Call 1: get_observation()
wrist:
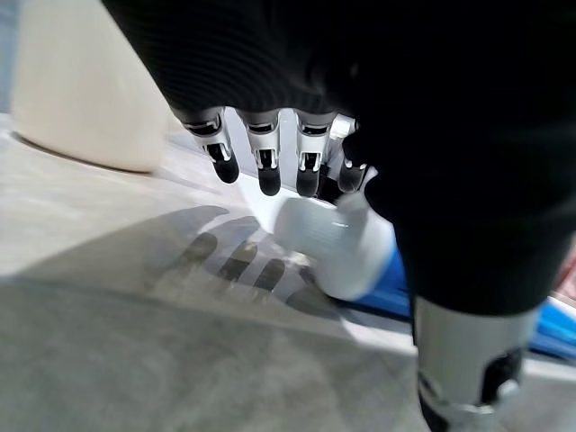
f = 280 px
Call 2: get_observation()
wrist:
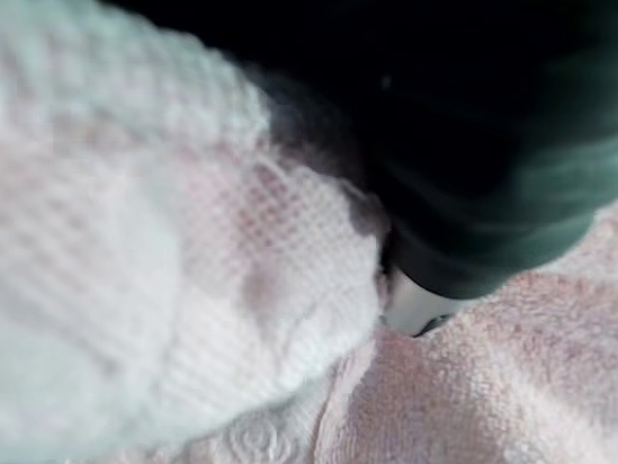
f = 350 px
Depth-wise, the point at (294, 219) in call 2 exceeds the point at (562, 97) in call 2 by 24mm.
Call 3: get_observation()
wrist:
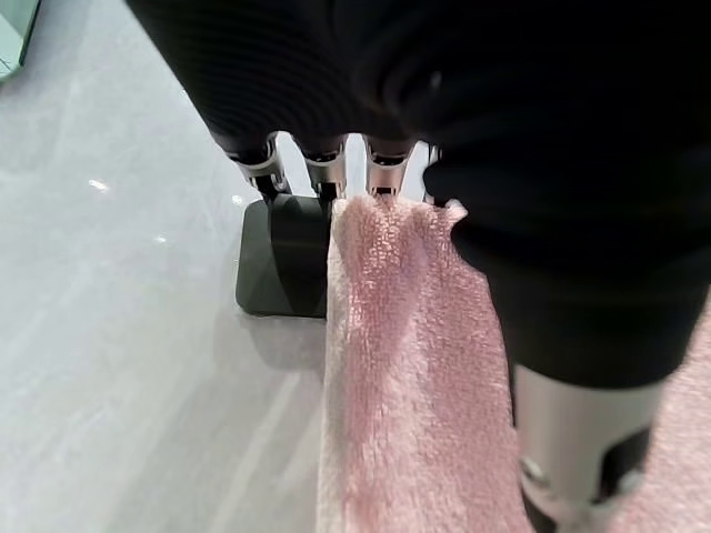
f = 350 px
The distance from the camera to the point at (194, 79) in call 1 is 78mm.
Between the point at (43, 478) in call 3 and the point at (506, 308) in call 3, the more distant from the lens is the point at (43, 478) in call 3.
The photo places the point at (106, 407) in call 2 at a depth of 52mm.
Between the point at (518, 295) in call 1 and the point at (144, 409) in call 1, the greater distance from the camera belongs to the point at (144, 409) in call 1.
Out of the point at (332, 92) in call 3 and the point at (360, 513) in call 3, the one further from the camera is the point at (360, 513) in call 3.
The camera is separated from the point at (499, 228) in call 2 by 57mm.
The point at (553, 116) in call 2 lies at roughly 44mm from the camera.
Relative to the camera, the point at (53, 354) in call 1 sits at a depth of 78mm.
